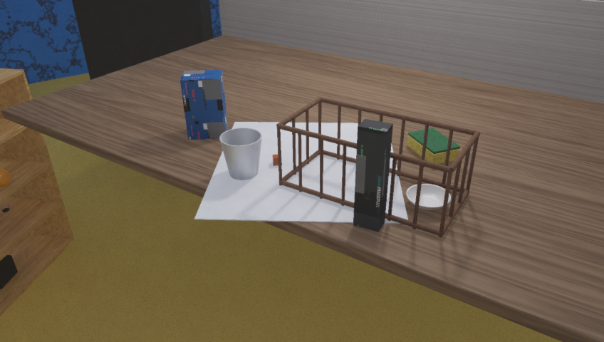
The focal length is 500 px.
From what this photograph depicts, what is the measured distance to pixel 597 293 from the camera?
0.776 m

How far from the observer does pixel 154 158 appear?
46.37 inches

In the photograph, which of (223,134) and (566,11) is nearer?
(223,134)

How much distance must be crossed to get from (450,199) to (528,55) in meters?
0.762

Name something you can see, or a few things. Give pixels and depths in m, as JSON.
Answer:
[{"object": "sponge", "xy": [433, 145], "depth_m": 1.138}]

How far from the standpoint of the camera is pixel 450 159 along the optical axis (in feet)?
3.740

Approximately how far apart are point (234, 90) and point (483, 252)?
95.0 centimetres

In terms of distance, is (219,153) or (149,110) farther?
(149,110)

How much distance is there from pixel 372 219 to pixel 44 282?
146.6 centimetres

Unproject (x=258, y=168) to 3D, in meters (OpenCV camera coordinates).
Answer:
(-0.096, -0.005, 1.096)

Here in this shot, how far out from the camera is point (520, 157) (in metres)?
1.160

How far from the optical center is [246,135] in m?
1.107

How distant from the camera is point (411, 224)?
91.9cm

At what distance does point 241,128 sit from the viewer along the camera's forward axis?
1.101 meters

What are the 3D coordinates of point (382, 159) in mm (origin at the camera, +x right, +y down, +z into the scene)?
(135, -18, 840)

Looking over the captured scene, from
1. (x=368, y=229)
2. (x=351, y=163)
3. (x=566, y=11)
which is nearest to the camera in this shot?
(x=368, y=229)

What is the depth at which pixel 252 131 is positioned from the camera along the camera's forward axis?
109.8cm

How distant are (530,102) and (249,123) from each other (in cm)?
80.6
